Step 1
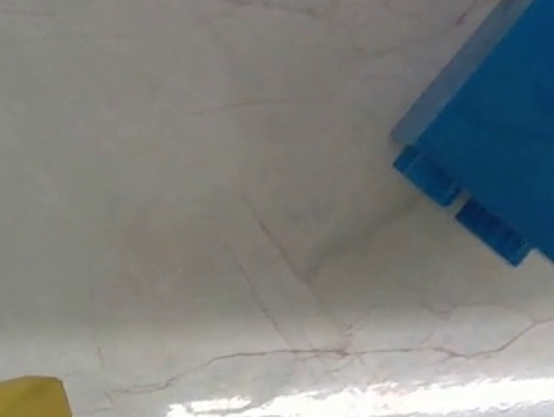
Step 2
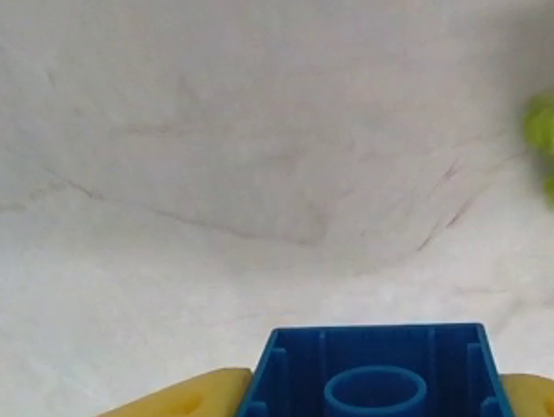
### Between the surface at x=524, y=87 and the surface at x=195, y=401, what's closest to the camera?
surface at x=195, y=401

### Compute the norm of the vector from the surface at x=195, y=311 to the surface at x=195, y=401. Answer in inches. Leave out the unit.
3.7

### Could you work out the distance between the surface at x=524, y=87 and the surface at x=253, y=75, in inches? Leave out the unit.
2.6

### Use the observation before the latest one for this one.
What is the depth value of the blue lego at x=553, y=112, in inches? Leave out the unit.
4.2

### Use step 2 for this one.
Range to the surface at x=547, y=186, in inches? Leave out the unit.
6.4

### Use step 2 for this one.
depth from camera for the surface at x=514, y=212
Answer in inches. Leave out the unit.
6.6

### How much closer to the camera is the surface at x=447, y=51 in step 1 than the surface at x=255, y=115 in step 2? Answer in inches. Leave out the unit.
1.4

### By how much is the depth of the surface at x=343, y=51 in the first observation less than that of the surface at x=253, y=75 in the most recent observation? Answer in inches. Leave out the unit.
1.4

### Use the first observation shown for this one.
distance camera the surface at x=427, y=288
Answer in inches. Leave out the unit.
5.6

